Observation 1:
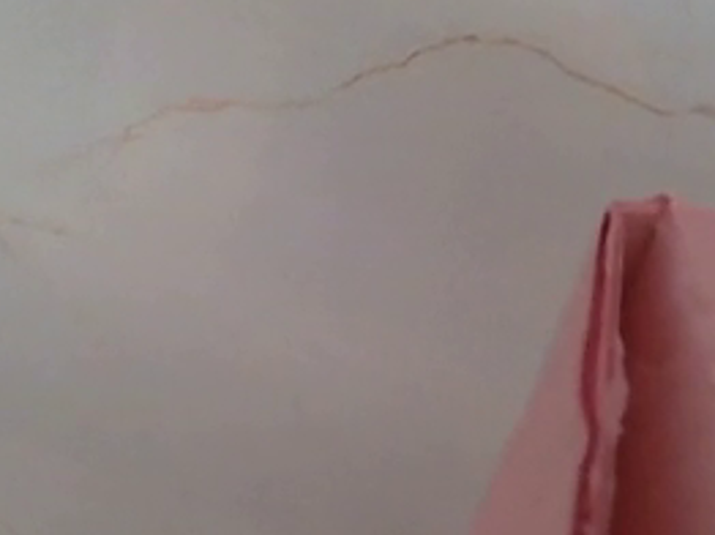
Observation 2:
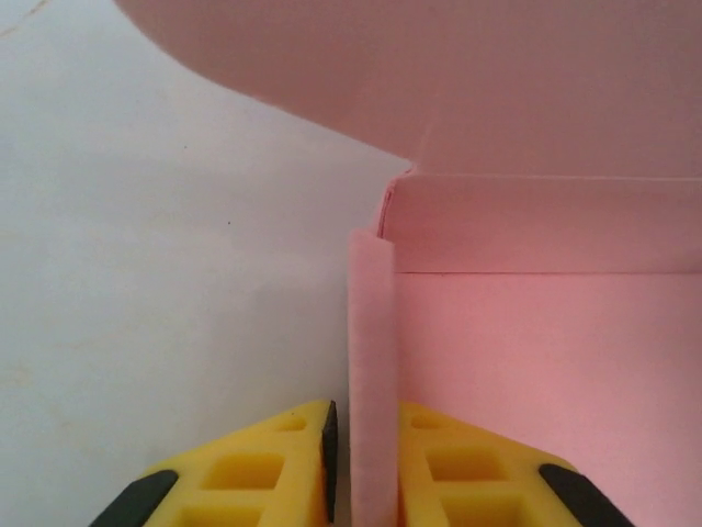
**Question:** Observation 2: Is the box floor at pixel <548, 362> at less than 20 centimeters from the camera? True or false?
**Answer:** true

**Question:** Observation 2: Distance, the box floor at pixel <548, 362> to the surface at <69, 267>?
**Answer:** 11.2 centimeters

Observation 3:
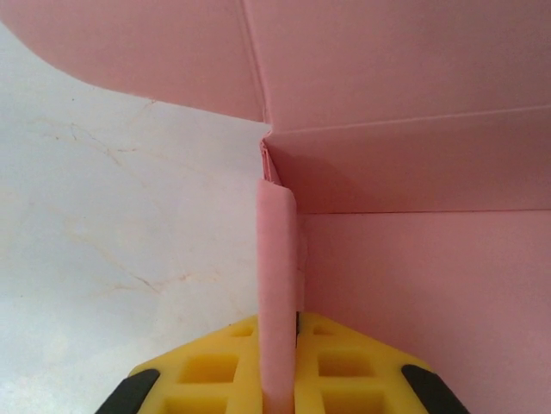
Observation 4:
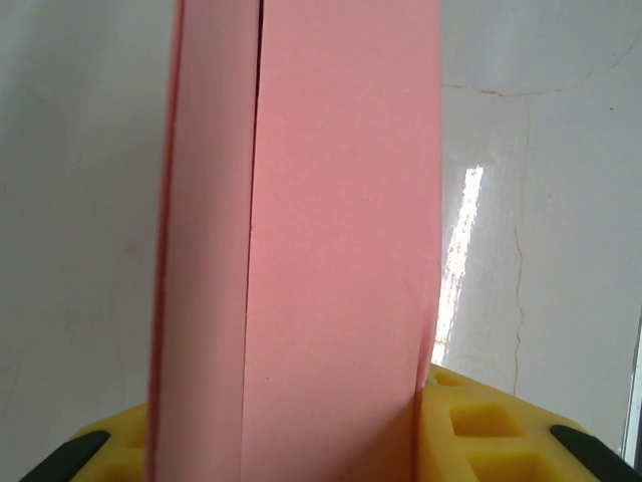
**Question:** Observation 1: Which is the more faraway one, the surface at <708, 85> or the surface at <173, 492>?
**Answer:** the surface at <708, 85>

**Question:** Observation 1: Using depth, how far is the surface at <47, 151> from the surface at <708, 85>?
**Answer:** 11.8 centimeters

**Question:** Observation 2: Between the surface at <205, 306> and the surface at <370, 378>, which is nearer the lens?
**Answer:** the surface at <370, 378>

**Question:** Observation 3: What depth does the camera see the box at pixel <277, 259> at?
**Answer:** 6.3 centimeters

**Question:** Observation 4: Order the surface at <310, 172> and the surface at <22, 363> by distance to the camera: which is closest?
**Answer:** the surface at <310, 172>

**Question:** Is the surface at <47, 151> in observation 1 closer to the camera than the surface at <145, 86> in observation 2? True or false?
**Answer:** false

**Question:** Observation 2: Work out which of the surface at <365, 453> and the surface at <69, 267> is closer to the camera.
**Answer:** the surface at <365, 453>

